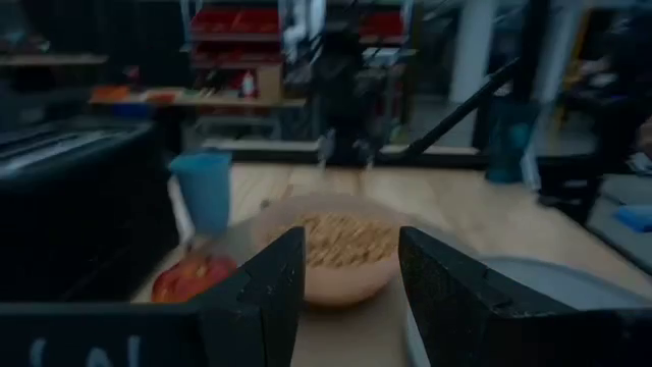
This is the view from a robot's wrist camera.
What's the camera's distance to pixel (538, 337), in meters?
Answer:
0.048
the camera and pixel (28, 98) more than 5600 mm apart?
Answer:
No.
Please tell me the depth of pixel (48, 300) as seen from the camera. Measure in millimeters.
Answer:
261
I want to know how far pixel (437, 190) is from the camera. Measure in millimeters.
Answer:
650
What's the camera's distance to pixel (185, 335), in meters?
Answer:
0.034
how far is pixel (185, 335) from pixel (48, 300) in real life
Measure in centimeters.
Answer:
31.8
